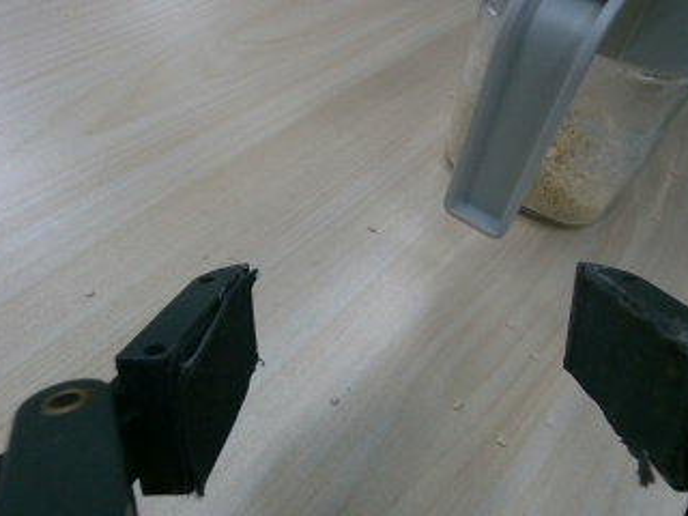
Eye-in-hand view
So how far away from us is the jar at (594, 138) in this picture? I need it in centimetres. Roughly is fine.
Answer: 14 cm
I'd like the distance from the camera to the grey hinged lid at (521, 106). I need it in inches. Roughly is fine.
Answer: 5 in
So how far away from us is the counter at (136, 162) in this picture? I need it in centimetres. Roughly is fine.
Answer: 19 cm
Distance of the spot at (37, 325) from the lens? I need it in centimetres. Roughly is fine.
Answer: 15 cm
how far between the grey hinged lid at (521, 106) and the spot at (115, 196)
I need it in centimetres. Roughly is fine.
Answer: 15 cm
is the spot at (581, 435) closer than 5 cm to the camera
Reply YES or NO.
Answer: NO
